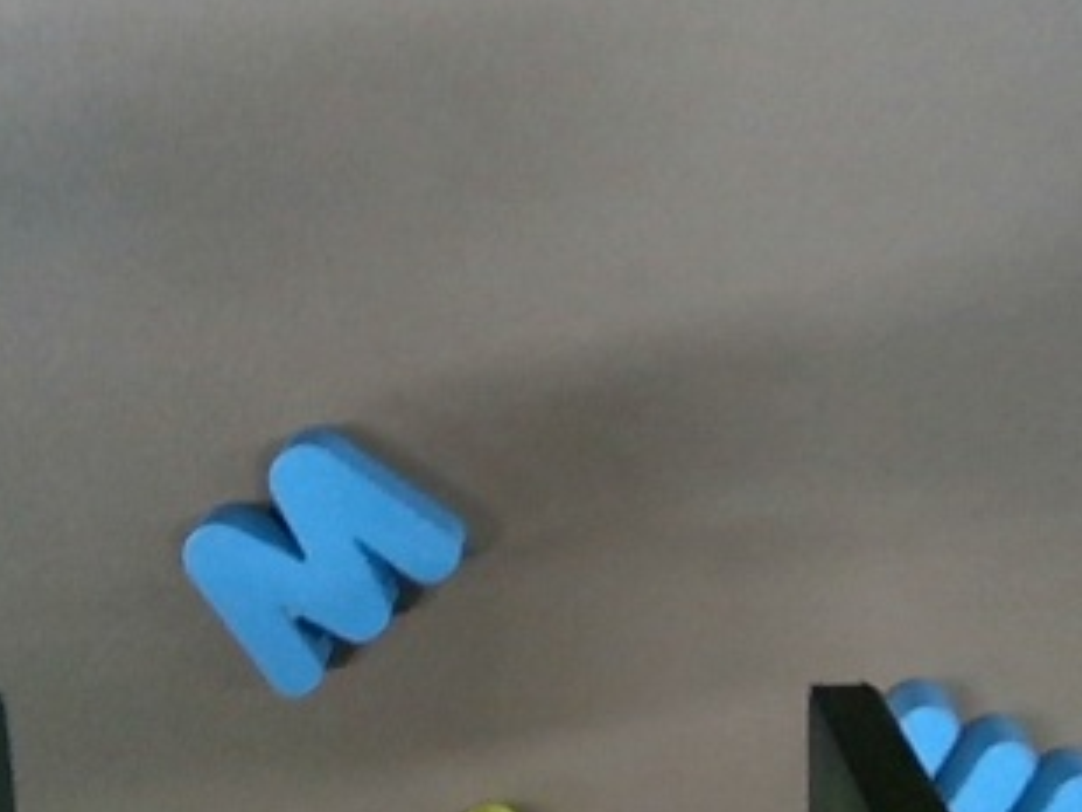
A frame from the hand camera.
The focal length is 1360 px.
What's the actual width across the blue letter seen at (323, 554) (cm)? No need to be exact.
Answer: around 4 centimeters
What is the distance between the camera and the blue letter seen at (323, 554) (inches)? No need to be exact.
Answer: around 8 inches
